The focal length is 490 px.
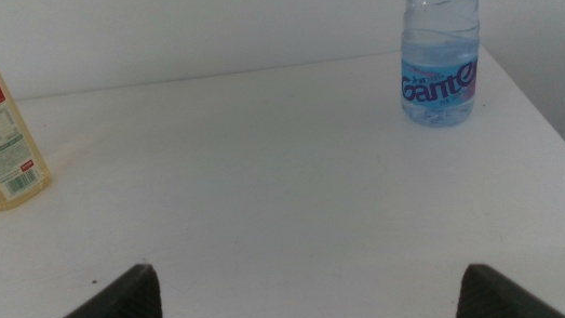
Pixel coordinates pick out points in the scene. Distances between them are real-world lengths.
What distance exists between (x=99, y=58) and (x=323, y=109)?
0.995ft

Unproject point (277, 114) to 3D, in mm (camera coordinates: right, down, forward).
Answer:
(-6, -47, 516)

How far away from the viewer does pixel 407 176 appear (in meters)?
0.395

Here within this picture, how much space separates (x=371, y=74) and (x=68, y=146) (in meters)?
0.343

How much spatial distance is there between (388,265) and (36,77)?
0.528 meters

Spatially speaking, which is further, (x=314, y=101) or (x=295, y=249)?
(x=314, y=101)

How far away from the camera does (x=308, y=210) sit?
0.375 metres

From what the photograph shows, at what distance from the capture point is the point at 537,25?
60.2 cm

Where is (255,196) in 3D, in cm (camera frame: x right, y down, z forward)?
(-2.2, 3.1, 39.8)

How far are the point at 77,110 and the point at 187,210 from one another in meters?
0.275

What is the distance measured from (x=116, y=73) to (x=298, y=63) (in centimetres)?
23.4

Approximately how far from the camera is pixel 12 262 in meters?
0.368

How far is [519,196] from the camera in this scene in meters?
0.357

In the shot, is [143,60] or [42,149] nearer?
[42,149]

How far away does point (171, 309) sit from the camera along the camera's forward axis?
1.012ft

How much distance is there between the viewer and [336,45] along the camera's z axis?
2.013 feet

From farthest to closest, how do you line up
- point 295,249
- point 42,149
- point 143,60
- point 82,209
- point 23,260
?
1. point 143,60
2. point 42,149
3. point 82,209
4. point 23,260
5. point 295,249

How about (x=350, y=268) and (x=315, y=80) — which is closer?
(x=350, y=268)

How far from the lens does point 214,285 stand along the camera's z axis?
32.2 centimetres

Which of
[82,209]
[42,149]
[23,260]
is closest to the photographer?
[23,260]

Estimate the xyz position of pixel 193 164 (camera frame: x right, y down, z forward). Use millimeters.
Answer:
(-82, 6, 451)

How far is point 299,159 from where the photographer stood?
437 millimetres

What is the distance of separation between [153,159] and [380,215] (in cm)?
22.9
